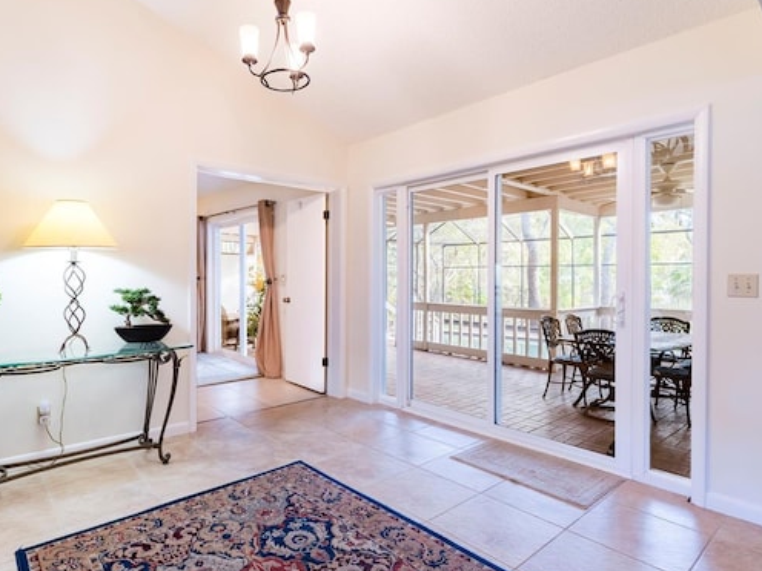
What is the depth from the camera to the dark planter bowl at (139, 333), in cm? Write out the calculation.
Opposite edges: (114, 331), (171, 327)
Real size parallel to the image plane: about 38.9 cm
Size in pixels = sqrt((171 - 114)^2 + (331 - 327)^2) = 57 px
Focal length: about 450 px
Distance from the camera = focal length * real size / size in pixels = 450 * 38.9 / 57 = 307.1 cm
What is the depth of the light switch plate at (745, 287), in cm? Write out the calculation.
Opposite edges: (727, 285), (759, 285)
Real size parallel to the image plane: about 16.4 cm
Size in pixels = 759 - 727 = 32 px
Distance from the camera = focal length * real size / size in pixels = 450 * 16.4 / 32 = 230.6 cm
